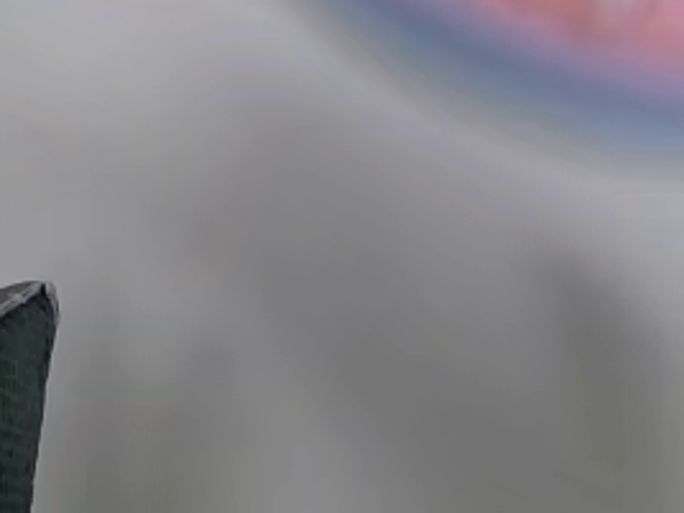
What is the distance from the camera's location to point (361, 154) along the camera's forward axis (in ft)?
0.585

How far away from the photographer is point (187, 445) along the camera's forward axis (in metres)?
0.138

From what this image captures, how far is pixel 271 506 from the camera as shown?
0.445ft

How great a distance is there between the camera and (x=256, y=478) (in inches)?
5.42

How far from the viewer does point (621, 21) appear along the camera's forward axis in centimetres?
19.4

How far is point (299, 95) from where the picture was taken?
183mm

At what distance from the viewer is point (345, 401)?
0.148 m

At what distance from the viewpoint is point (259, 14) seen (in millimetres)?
191

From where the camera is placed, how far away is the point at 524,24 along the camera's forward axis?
18.4 centimetres
